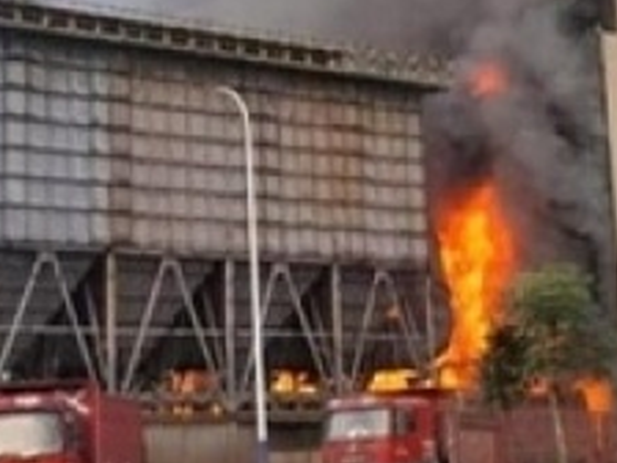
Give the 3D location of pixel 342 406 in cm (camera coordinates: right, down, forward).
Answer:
(70, 356, 3008)

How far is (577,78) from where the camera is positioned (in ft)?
154

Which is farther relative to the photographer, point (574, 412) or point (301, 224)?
point (301, 224)

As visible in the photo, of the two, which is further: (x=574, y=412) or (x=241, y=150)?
(x=241, y=150)

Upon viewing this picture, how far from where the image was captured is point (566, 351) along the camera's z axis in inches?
1211

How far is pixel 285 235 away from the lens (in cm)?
4738

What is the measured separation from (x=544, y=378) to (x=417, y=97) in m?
21.0

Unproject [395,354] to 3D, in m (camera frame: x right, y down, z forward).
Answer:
(2.90, 4.10, 49.62)

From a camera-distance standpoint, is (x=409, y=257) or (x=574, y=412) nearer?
(x=574, y=412)

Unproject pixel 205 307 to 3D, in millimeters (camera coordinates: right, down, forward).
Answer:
(-3264, 2393, 46659)

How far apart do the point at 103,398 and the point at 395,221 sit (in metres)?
27.2

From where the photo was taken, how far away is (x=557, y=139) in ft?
158

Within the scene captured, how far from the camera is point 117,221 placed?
4402 centimetres

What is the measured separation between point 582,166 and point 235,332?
12099 millimetres

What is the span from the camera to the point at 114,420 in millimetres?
24484

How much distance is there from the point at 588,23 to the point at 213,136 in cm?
1227

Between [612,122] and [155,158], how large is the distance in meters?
14.2

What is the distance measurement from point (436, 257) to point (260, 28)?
1077 centimetres

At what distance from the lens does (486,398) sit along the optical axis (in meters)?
32.8

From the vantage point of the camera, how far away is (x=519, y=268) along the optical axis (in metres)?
49.0

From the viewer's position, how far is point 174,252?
44863mm
